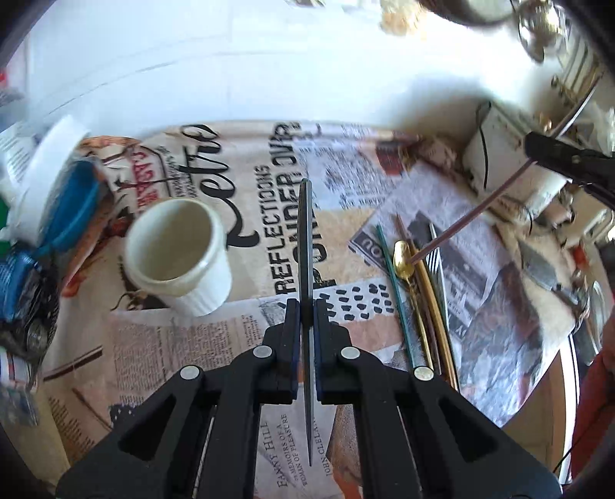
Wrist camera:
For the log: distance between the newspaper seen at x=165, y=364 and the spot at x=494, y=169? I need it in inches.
24.3 inches
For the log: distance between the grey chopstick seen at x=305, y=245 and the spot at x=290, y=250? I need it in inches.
6.4 inches
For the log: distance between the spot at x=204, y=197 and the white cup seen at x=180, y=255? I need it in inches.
5.2 inches
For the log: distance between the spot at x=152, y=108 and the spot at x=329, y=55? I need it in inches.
11.1 inches
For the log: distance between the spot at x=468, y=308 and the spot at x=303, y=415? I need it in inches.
10.4 inches
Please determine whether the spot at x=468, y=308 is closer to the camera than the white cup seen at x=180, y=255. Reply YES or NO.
NO
